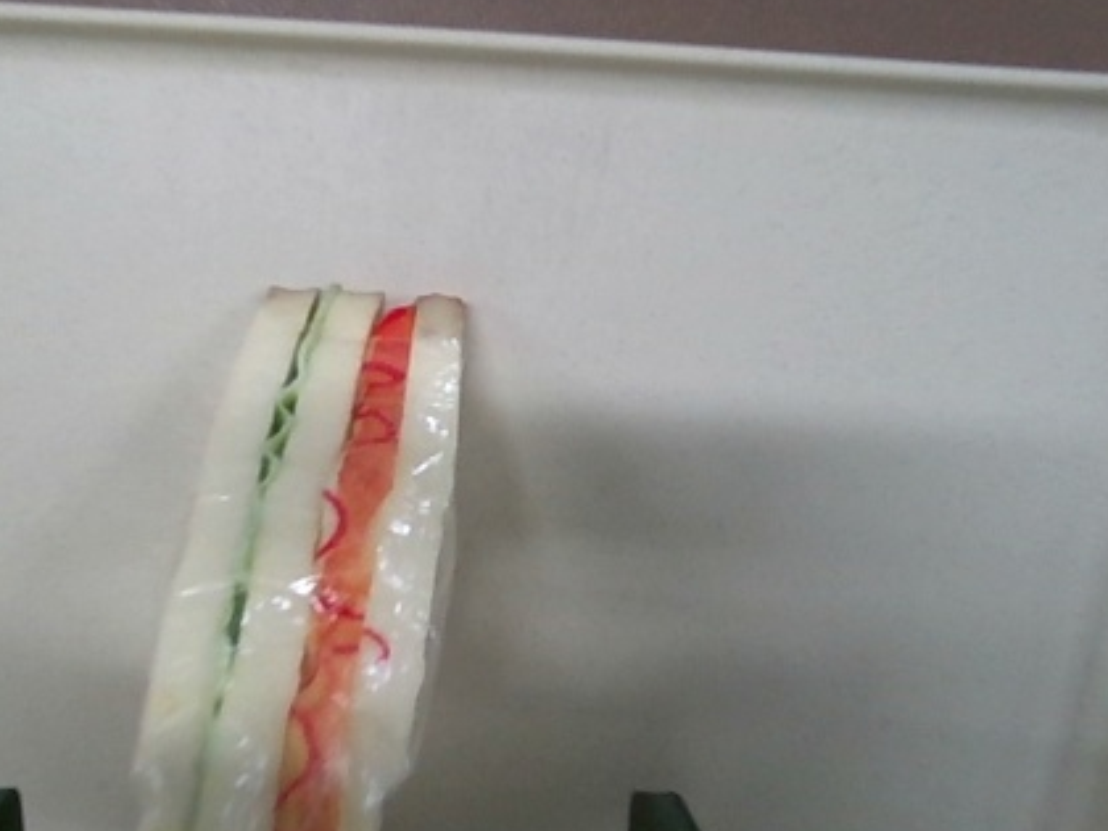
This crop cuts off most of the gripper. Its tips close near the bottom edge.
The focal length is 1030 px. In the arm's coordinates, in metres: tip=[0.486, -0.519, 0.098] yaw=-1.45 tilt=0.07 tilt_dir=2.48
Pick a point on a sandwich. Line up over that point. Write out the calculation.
Sandwich: pixel (302, 676)
Where the gripper would land: (335, 805)
Gap right in the picture ≈ -0.005 m
Gap up in the picture ≈ 0.020 m
Picture right, in the arm's axes = (cos(yaw), sin(yaw)) = (cos(-1.45), sin(-1.45)) = (0.121, -0.993)
Picture up, in the arm's axes = (-sin(yaw), cos(yaw)) = (0.993, 0.121)
Move = gap right × picture right + gap up × picture up = -0.005 × (0.121, -0.993) + 0.020 × (0.993, 0.121) = (0.019, 0.007) m
Goal = tip + move = (0.486, -0.519) + (0.019, 0.007) = (0.505, -0.512) m
Distance to move = √(0.019² + 0.007²) = 0.02025 m
Lined up before the move (within 0.02 m)? 0.02025 ≥ 0.02, so no
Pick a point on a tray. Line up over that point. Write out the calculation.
Tray: pixel (827, 360)
Where the gripper would land: (335, 805)
Gap right in the picture ≈ 0.104 m
Gap up in the picture ≈ 0.062 m
Picture right, in the arm's axes = (cos(yaw), sin(yaw)) = (cos(-1.45), sin(-1.45)) = (0.121, -0.993)
Picture up, in the arm's axes = (-sin(yaw), cos(yaw)) = (0.993, 0.121)
Move = gap right × picture right + gap up × picture up = 0.104 × (0.121, -0.993) + 0.062 × (0.993, 0.121) = (0.074, -0.096) m
Goal = tip + move = (0.486, -0.519) + (0.074, -0.096) = (0.560, -0.615) m
Distance to move = √(0.074² + (-0.096)²) = 0.121 m
Lined up before the move (within 0.02 m)? 0.121 ≥ 0.02, so no
